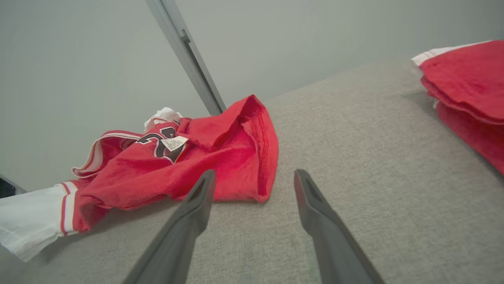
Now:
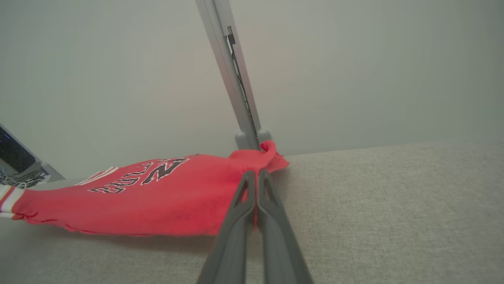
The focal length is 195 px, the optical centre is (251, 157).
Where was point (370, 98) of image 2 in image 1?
[302, 66]
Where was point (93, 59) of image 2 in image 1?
[69, 77]
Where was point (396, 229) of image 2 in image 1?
[302, 109]
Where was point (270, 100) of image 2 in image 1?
[228, 83]
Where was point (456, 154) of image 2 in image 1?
[340, 72]
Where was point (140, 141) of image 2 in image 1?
hidden
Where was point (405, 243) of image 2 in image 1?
[305, 112]
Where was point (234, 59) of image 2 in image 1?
[192, 55]
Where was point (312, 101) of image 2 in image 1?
[261, 77]
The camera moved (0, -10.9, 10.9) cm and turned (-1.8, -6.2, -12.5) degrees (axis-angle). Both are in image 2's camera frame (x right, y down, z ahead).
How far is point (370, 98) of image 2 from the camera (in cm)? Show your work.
Match in image 1: (302, 66)
Lens distortion: small
Without the rotation = (302, 66) rotated by (1.8, 6.2, 12.5) degrees = (347, 71)
Disparity in y = 71 - 98 = -27 px
Pixels from centre = 71 - 157 = -86 px
Depth = (focal length × move down - pixels from centre × move ahead) / disparity = (195 × (-10.9) - (-86) × 10.9) / (-27) = (-2125.5 - (-937.4)) / (-27) = -1188.1 / (-27) = 44.0 cm
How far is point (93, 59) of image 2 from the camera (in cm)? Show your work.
Match in image 1: (69, 77)
Lens distortion: too large to triangulate
Depth ≈ 51.0 cm
